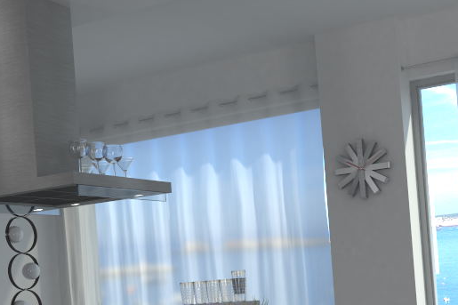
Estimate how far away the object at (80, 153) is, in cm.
473.7
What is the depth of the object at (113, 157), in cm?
500.8
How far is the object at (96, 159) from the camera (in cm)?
487.8
